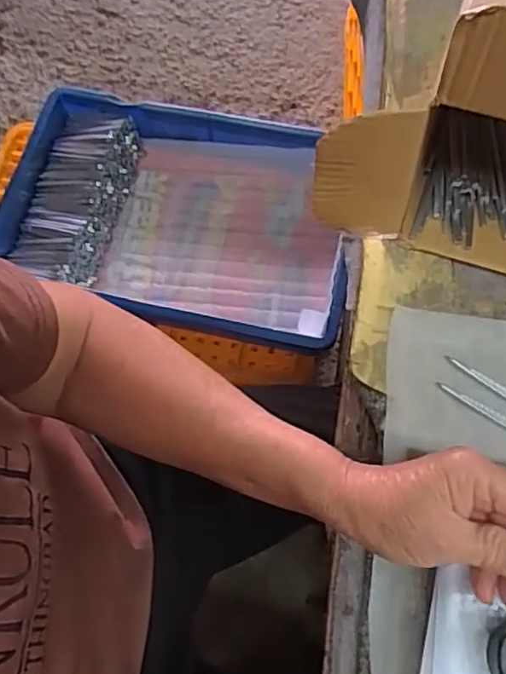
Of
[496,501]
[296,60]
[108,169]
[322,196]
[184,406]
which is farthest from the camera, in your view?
[296,60]

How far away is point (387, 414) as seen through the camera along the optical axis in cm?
41.6

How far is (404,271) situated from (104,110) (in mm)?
494

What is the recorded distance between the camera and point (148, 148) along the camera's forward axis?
2.678 feet

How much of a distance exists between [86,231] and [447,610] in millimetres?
565

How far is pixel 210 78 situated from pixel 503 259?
87.5 cm

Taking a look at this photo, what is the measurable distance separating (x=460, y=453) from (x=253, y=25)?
115.4cm

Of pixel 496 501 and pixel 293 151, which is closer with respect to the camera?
pixel 496 501

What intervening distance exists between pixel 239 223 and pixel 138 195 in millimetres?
137

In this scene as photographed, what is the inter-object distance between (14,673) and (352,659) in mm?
194

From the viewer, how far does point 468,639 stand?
0.340 metres

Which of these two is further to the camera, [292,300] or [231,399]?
[292,300]

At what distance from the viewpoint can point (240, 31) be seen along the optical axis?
1225 millimetres

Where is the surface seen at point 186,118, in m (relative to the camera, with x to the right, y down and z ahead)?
(-0.083, -0.272, 0.771)

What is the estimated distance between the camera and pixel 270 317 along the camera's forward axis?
0.747 metres

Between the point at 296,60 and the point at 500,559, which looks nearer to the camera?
the point at 500,559

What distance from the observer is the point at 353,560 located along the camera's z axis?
15.62 inches

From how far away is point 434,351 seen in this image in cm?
44.4

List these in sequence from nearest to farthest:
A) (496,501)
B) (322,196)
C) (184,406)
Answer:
1. (496,501)
2. (184,406)
3. (322,196)

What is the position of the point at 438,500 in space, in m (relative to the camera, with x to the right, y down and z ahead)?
(0.091, 0.081, 0.303)

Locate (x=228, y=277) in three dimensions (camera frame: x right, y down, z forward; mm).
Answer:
(-30, -73, 761)

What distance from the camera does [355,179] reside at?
40.7cm

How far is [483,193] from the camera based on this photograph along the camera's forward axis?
1.558ft
